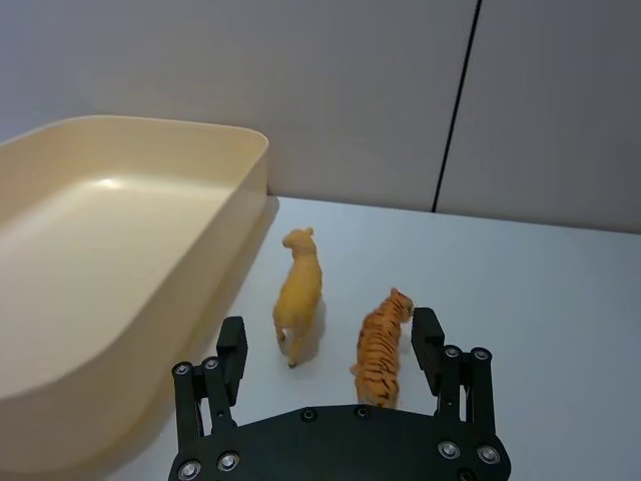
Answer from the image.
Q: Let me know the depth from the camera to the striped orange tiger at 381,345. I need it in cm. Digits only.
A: 23
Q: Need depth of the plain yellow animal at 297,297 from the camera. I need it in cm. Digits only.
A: 26
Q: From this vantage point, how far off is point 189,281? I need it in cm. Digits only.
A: 26
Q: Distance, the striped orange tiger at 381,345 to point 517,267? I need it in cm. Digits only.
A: 22
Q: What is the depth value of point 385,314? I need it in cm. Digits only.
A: 26
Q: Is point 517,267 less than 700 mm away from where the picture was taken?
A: Yep
